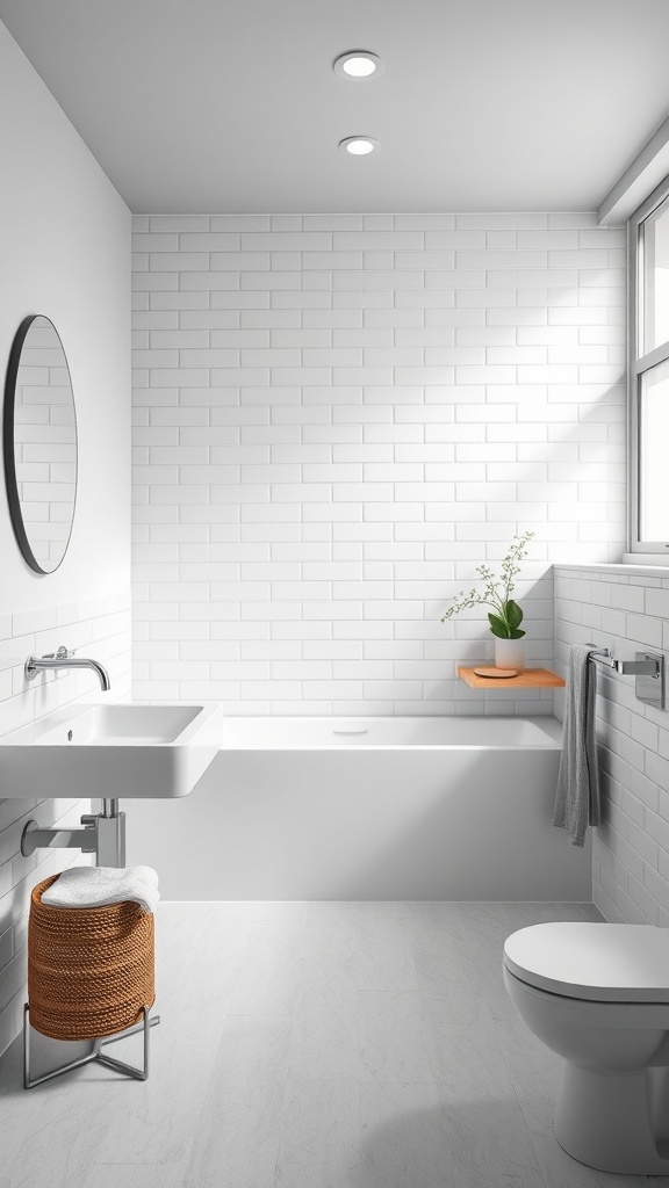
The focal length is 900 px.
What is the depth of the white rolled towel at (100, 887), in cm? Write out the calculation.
Edges: (42, 893), (160, 898)
True span ≈ 33.2 cm
Span in the image = sqrt((160 - 42)^2 + (898 - 893)^2) = 118 px
Distance = focal length * true span / span in the image = 900 * 33.2 / 118 = 253.2 cm
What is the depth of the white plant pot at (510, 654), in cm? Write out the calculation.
Edges: (509, 638), (509, 671)
True span ≈ 15.0 cm
Span in the image = 671 - 638 = 33 px
Distance = focal length * true span / span in the image = 900 * 15.0 / 33 = 409.1 cm
